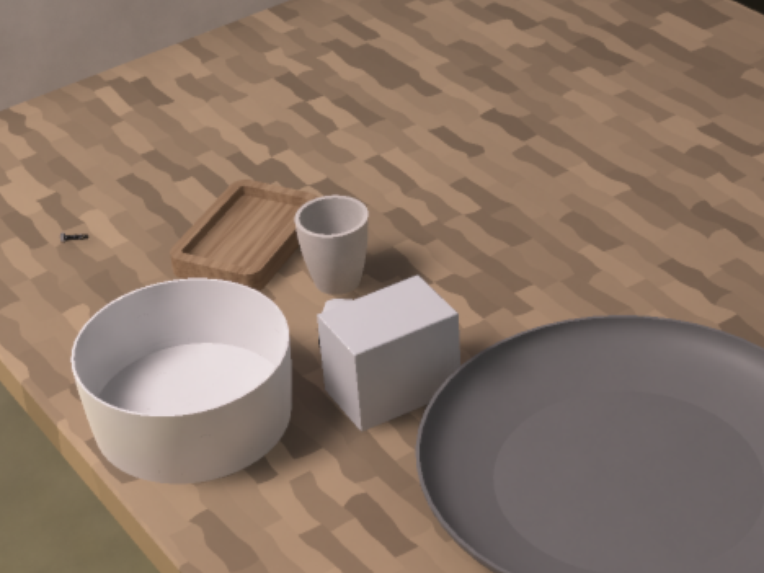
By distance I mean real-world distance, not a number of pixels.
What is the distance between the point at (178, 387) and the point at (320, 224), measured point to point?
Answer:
About 15.7 cm.
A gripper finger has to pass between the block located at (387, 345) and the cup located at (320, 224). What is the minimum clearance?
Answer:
About 7.0 cm.
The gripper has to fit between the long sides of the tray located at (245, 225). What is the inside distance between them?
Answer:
About 5.3 cm.
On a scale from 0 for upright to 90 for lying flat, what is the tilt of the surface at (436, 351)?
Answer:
About 0°.
